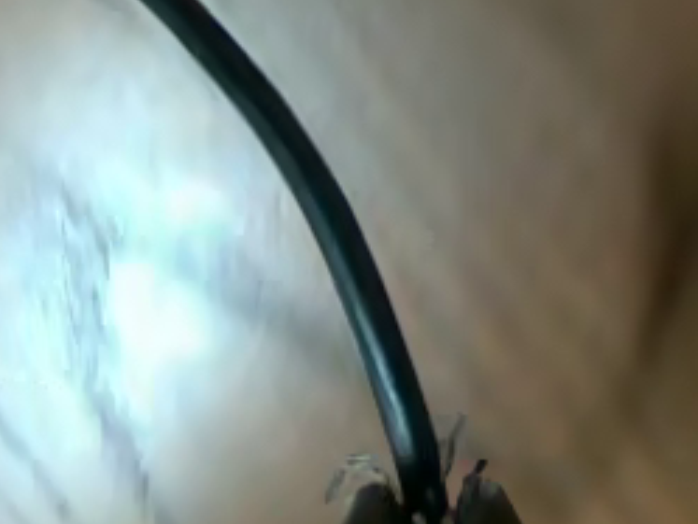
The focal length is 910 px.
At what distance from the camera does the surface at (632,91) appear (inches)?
5.9 inches

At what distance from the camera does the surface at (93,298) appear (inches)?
7.0 inches

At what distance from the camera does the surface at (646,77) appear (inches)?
5.8 inches

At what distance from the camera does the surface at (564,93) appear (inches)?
5.9 inches

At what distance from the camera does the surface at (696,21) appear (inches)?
5.7 inches

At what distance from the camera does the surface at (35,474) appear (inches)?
7.6 inches

